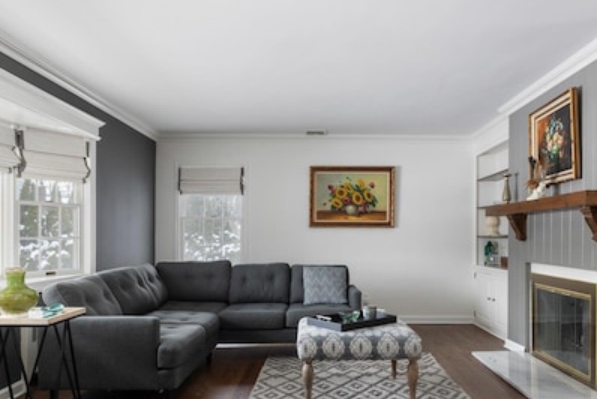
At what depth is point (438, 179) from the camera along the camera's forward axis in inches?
236

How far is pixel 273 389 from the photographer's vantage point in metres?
3.42

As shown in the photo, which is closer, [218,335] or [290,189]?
[218,335]

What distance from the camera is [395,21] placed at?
9.61ft

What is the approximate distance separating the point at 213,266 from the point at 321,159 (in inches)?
77.4

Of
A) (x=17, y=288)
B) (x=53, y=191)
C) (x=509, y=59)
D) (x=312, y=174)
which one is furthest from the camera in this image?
(x=312, y=174)

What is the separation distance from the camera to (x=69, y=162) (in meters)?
4.20

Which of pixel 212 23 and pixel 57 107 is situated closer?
pixel 212 23

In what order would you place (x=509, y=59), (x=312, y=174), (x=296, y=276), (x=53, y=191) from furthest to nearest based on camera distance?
(x=312, y=174), (x=296, y=276), (x=53, y=191), (x=509, y=59)

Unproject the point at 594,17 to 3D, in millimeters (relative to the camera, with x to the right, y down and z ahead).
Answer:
(1824, -1113, 2817)

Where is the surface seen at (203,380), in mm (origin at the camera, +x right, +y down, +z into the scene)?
(-768, 1478, 3728)

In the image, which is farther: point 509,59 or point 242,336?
point 242,336

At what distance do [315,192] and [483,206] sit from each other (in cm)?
215

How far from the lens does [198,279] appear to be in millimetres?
5101

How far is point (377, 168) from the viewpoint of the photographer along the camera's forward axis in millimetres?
5978

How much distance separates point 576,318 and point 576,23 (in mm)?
2095

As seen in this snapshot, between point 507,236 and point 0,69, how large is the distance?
4.74 m

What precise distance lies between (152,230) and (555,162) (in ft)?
15.3

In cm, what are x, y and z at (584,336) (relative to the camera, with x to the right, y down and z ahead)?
(213, 102, 321)

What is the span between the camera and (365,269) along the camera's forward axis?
234 inches

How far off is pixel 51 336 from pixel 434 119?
4204 millimetres

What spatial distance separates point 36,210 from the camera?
13.0 ft

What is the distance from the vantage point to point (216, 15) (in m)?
2.94
